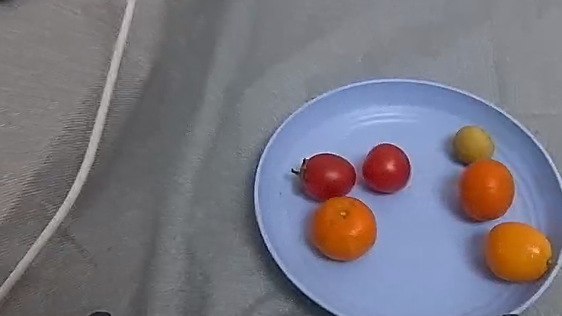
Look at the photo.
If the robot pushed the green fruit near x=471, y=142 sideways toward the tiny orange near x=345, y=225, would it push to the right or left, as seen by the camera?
left
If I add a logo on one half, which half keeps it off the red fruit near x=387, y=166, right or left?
left
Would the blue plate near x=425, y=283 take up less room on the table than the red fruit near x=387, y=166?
no
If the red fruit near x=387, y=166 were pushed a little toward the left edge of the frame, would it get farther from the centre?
no
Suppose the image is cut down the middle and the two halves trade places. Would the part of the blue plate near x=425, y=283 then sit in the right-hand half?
no
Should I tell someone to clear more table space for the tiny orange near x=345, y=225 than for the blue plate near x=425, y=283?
no
